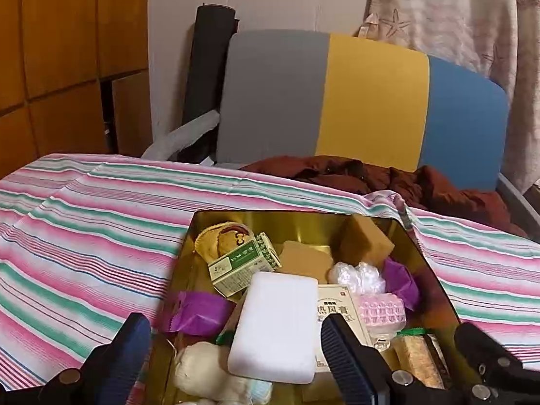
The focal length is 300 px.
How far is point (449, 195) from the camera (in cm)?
62.5
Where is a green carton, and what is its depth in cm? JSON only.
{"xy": [241, 268], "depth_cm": 29.7}
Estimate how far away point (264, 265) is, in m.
0.30
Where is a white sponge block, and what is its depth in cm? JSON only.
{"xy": [274, 328], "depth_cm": 20.1}
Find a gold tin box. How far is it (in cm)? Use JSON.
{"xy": [429, 276], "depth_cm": 27.8}
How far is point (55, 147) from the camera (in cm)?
88.4
